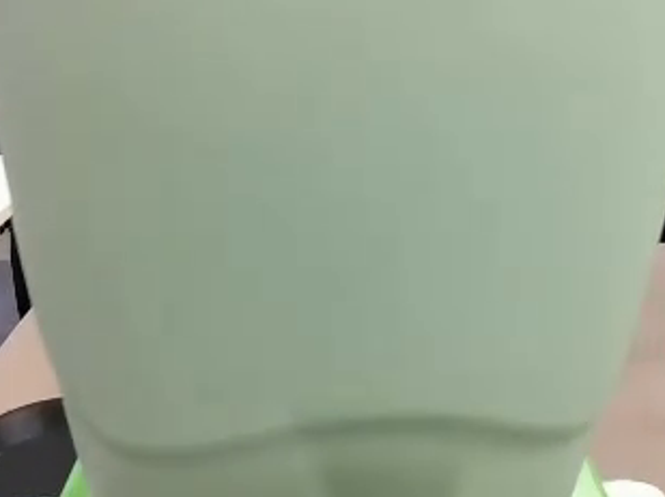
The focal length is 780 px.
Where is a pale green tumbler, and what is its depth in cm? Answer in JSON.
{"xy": [343, 145], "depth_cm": 6.4}
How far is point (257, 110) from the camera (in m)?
0.06
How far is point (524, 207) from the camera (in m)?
0.07
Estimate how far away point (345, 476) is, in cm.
8.0
